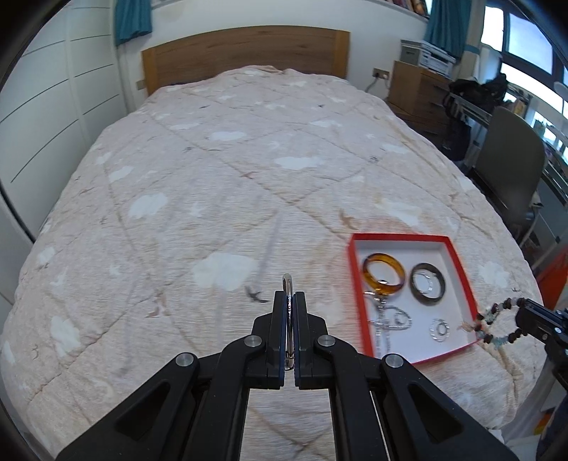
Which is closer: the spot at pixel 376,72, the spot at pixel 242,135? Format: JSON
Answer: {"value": "spot at pixel 242,135"}
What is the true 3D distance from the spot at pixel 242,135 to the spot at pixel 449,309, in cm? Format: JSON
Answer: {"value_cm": 68.2}
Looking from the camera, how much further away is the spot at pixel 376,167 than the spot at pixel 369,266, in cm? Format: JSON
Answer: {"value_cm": 19.8}
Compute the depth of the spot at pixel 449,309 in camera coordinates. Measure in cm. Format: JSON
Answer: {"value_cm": 27.9}
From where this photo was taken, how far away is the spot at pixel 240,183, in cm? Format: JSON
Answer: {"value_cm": 44.7}
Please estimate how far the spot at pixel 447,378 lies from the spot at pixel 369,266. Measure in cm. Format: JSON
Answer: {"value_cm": 22.2}
